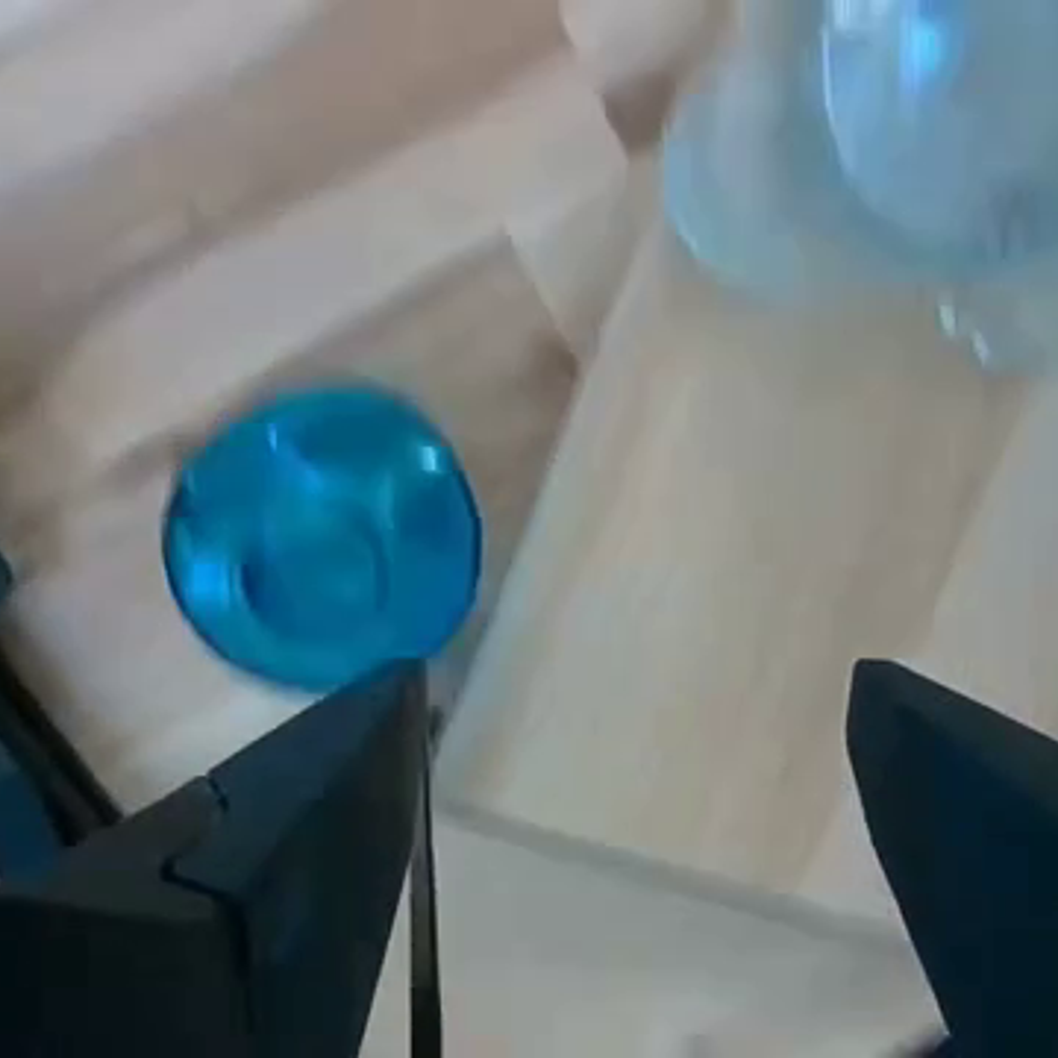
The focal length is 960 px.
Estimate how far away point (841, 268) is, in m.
0.24
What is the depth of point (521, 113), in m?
0.26
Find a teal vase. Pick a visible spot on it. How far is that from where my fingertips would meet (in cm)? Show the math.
Where the fingertips would meet: pixel (653, 703), depth ≈ 11.0 cm
Teal vase: pixel (324, 542), depth ≈ 17.6 cm
Forward = object depth − fingertip depth = 17.6 − 11.0 = 6.6 cm
Right of the fingertips ≈ -5.4 cm
Down from the fingertips ≈ -1.8 cm
Total distance = √(forward² + right² + down²) = √(6.6² + (-5.4)² + (-1.8)²) = 8.7 cm
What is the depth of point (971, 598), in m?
0.26
